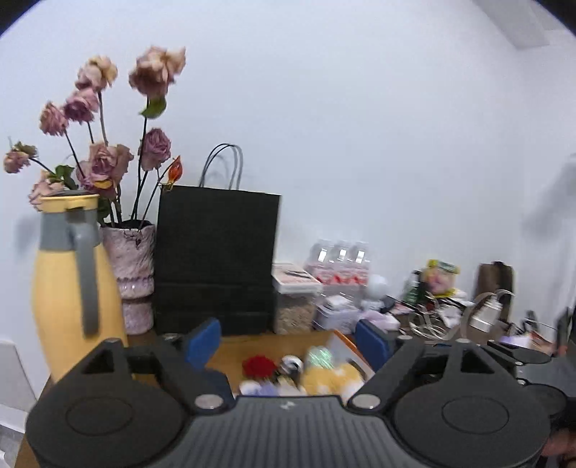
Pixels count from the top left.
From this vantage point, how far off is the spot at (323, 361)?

44.6 centimeters

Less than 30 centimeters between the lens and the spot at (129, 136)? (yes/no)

no

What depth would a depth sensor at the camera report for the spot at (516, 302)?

116.3 centimeters

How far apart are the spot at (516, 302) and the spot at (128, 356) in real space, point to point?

180.9 centimeters

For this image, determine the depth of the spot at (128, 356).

7.9 centimeters

